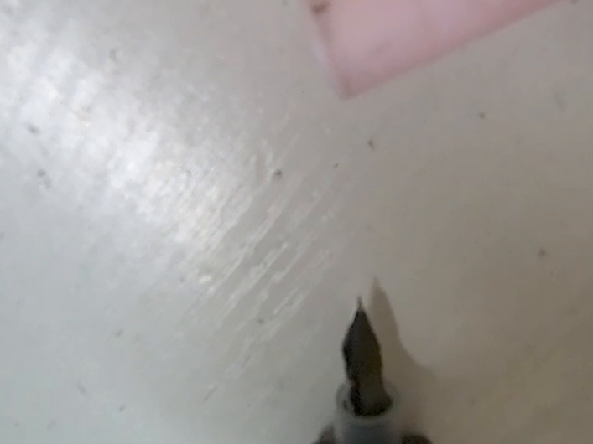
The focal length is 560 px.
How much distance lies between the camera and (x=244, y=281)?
0.088 m

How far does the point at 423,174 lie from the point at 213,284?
36 millimetres

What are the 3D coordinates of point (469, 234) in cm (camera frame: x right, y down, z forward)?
(2.6, 0.2, 8.1)

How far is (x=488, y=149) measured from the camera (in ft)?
0.245

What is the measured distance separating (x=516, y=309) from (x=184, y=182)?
5.3 cm

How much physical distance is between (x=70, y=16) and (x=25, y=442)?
68 millimetres

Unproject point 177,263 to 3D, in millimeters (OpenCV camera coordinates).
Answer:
(-17, 5, 88)

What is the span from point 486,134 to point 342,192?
0.070 ft

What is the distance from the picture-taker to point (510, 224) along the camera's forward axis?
0.259 ft

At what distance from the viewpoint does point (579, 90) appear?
0.229 ft

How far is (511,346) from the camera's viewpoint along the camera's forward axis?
88 mm

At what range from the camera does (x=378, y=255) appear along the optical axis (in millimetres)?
84

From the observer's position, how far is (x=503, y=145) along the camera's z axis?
2.93 inches

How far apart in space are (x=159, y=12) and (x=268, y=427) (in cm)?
6.5

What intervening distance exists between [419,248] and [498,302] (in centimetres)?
1.5

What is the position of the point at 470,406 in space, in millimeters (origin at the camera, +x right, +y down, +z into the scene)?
(29, 28, 94)

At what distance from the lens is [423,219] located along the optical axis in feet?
0.264

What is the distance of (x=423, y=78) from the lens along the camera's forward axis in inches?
2.83
